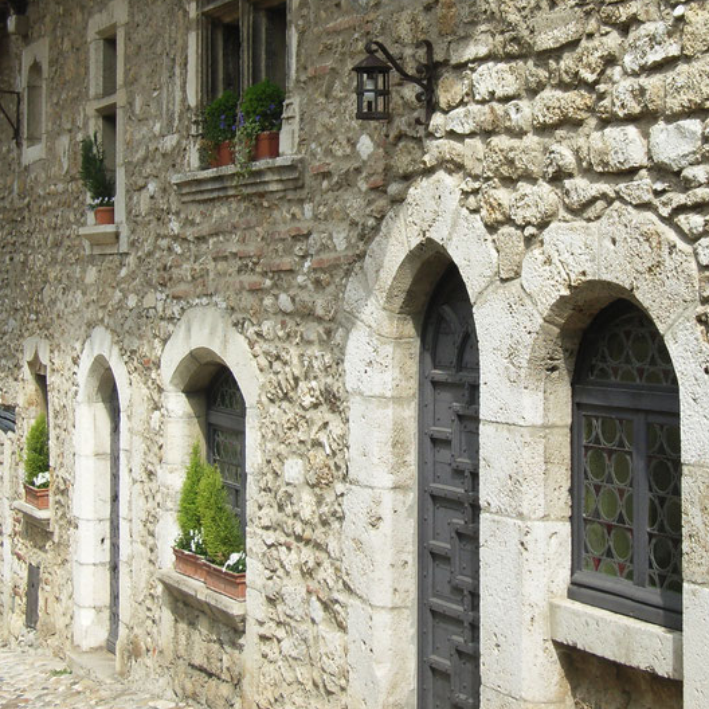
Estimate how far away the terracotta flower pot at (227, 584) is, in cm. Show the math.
Endpoints: (203, 576), (246, 588)
Actual size ≈ 23.7 cm
Size in the image = √((246 - 203)² + (588 - 576)²) = 45 px
Focal length ≈ 1240 px
Distance from the camera = focal length × actual size / size in the image = 1240 × 23.7 / 45 = 653.1 cm
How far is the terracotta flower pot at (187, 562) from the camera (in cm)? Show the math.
Endpoints: (174, 547), (203, 581)
Actual size ≈ 25.8 cm
Size in the image = √((203 - 174)² + (581 - 547)²) = 45 px
Distance from the camera = focal length × actual size / size in the image = 1240 × 25.8 / 45 = 710.9 cm
